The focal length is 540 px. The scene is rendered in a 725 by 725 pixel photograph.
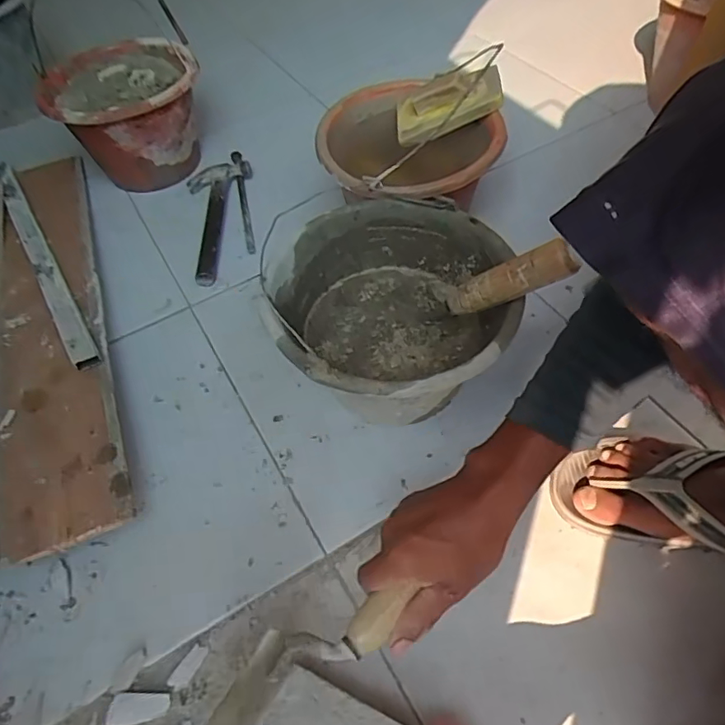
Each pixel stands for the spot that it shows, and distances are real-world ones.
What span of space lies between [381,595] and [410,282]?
1.178ft

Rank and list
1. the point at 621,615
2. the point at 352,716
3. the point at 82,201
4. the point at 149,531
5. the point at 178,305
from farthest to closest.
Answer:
the point at 82,201 → the point at 178,305 → the point at 149,531 → the point at 621,615 → the point at 352,716

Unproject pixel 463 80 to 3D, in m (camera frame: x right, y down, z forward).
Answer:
(0.126, -0.351, 0.669)

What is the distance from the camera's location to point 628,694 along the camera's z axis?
45.5 centimetres

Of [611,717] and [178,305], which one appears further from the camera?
[178,305]

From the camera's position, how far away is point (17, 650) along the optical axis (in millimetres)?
501

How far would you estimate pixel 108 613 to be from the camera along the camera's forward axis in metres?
0.514

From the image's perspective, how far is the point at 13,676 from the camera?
48.7 cm

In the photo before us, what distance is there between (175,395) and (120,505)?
16.7cm

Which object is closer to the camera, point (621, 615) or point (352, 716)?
point (352, 716)

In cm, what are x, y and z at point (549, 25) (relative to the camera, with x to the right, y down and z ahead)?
(41.9, -75.5, 120.3)

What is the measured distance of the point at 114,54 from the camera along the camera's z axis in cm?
91.2

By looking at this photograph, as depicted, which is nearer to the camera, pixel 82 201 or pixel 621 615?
pixel 621 615

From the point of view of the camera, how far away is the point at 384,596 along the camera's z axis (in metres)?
0.400

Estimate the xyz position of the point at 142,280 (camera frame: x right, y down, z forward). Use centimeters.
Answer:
(-32.0, -11.9, 78.0)

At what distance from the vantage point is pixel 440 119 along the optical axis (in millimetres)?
705

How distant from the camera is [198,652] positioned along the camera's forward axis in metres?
0.492

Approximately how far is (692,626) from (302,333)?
0.467m

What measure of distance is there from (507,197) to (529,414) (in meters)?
0.602

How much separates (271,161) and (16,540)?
3.144ft

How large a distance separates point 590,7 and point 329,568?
1395 millimetres

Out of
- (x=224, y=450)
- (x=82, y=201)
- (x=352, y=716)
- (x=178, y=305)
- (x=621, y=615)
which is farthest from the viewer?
(x=82, y=201)

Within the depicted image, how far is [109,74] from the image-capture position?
931 millimetres
